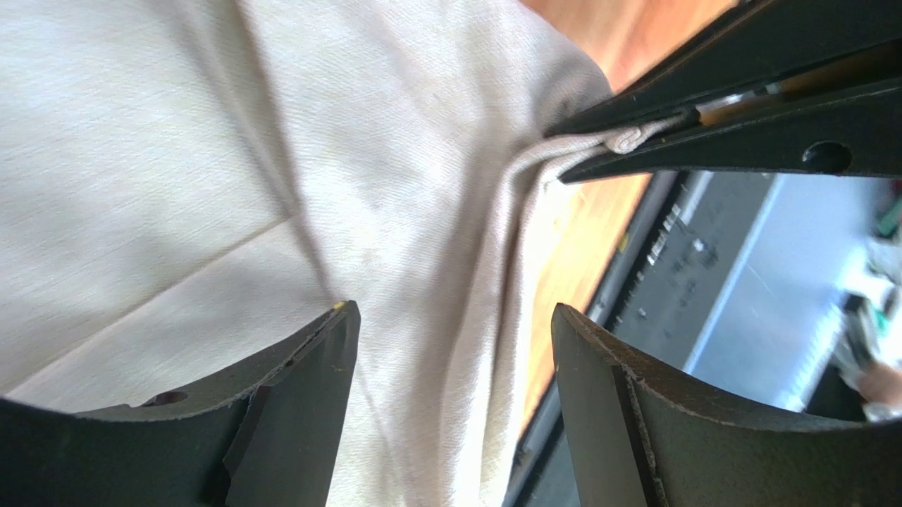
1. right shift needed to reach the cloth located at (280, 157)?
No.
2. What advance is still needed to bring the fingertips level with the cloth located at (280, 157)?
Around 2.9 cm.
